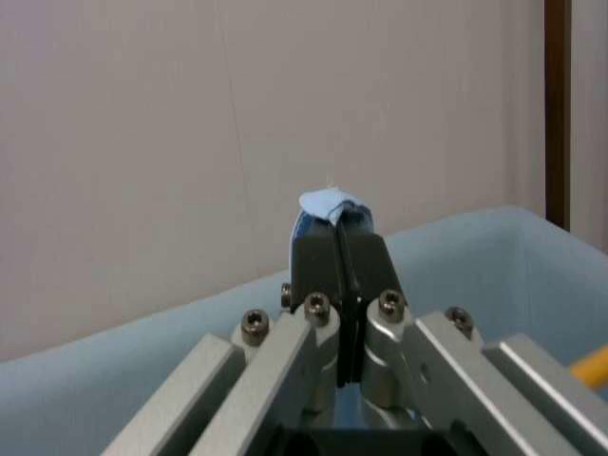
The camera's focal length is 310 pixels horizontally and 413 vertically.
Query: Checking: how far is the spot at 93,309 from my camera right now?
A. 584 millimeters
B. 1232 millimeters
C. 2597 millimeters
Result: A. 584 millimeters
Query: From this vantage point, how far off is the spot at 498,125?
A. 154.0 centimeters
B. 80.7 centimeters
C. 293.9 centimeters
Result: B. 80.7 centimeters
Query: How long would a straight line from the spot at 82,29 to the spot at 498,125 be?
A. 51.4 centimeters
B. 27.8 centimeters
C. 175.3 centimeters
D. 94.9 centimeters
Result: D. 94.9 centimeters
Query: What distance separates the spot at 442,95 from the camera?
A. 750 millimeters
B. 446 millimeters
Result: A. 750 millimeters
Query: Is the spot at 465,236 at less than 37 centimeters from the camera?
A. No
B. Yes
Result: A. No
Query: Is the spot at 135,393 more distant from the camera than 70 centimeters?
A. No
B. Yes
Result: A. No
